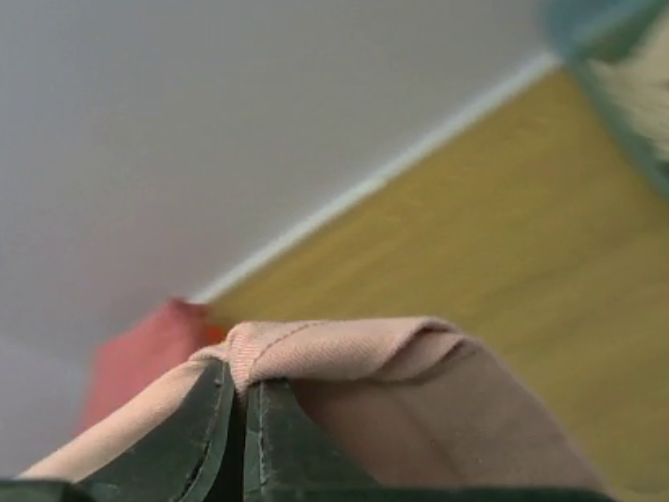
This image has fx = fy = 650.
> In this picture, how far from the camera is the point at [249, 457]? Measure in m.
0.086 m
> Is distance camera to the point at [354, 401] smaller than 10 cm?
Nope
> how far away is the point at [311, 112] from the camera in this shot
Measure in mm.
748 mm
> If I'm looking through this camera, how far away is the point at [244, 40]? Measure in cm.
66.1 cm
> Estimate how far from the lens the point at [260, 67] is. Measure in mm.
691 mm
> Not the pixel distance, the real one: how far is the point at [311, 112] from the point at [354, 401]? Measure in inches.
25.4 in
